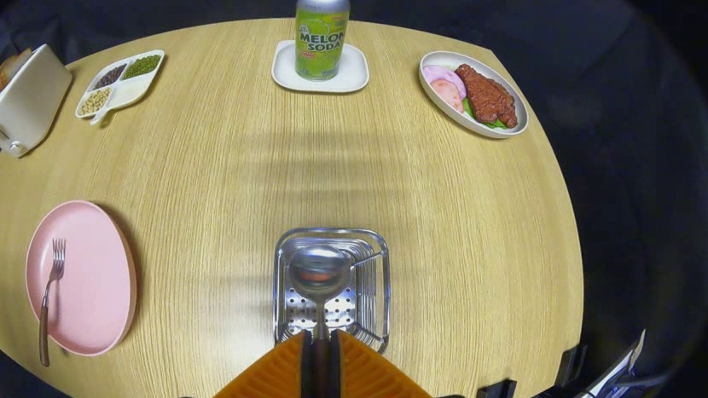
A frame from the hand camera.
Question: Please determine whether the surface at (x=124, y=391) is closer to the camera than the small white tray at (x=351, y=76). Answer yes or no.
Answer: Yes.

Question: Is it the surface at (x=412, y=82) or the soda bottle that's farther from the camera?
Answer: surface at (x=412, y=82)

